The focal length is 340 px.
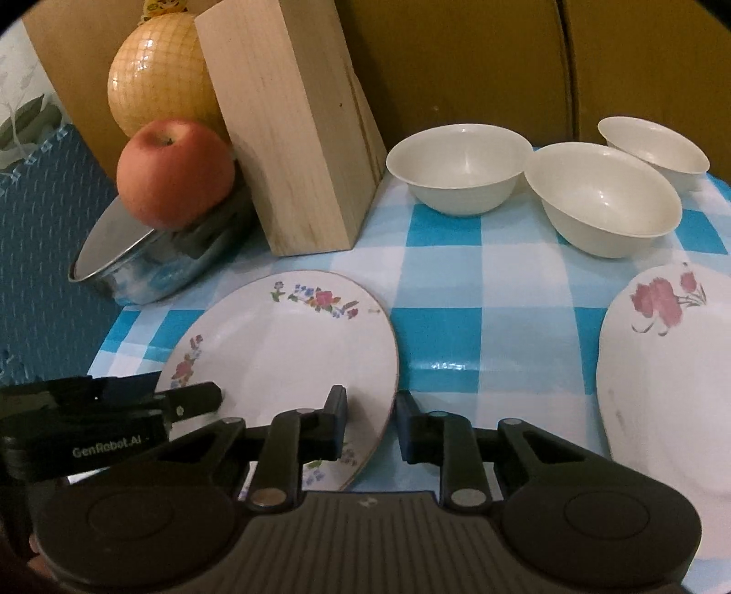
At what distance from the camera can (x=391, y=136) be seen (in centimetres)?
34.1

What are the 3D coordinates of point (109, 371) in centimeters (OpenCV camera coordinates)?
(-26.3, 5.5, 27.3)

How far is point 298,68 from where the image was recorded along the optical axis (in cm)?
17.6

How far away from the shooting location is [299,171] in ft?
0.739

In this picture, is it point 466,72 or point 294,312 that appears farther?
point 466,72

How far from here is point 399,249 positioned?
0.249 m

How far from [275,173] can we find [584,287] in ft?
0.741

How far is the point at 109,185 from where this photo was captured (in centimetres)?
53.4

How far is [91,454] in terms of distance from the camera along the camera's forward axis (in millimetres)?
95

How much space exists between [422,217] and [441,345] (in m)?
0.124

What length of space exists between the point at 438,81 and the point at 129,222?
14.58 inches

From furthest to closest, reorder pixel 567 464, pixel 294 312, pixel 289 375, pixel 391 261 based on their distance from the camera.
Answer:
pixel 391 261, pixel 294 312, pixel 289 375, pixel 567 464

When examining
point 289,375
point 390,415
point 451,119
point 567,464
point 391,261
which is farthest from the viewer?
point 451,119

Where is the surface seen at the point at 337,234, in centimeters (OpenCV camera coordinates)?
(-2.3, -6.3, 25.4)

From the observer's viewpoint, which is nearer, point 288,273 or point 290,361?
point 290,361

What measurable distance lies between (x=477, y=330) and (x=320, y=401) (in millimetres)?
95

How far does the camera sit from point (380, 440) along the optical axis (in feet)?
0.453

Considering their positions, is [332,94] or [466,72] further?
[466,72]

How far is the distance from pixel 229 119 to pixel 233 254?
0.140 meters

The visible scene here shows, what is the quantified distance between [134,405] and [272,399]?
0.242 feet

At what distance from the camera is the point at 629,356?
0.136 m

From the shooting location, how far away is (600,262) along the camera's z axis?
18.9cm

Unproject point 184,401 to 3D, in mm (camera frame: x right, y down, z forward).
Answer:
(-101, 47, 165)
